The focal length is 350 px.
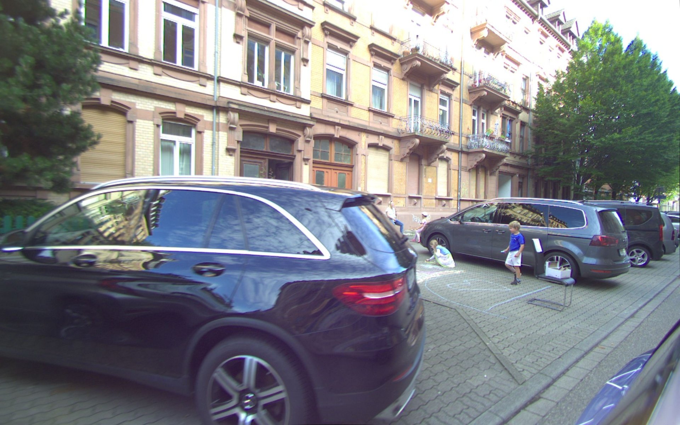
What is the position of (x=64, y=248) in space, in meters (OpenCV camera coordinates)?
(-2.05, 0.29, 2.66)

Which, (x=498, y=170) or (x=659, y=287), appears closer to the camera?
(x=659, y=287)

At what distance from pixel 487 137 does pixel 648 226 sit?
11.9 meters

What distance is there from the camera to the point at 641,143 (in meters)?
21.1

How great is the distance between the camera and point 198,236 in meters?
2.60

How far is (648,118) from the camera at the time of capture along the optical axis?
21.2 m

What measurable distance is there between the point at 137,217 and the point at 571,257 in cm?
779

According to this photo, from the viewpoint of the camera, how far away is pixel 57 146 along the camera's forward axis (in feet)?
21.7

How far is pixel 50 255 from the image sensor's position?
2576 mm

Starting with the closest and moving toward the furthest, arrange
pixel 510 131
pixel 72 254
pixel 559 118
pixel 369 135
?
pixel 72 254 < pixel 369 135 < pixel 559 118 < pixel 510 131

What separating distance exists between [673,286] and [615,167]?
19580 millimetres

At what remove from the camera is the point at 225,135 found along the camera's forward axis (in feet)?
38.2

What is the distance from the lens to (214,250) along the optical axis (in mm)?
3217

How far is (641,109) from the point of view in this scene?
21.3m

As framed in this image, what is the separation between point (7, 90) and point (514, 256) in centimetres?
910

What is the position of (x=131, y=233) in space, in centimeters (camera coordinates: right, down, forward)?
(-141, 17, 244)

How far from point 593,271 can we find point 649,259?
4.78 m

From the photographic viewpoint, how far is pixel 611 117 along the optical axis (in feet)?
76.4

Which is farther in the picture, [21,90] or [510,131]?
[510,131]

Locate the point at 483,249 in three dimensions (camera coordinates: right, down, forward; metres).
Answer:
(3.57, 0.96, 8.48)

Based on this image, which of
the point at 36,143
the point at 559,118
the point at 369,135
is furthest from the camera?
the point at 559,118

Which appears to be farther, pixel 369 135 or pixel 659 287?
pixel 369 135

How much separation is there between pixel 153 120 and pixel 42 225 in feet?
28.5
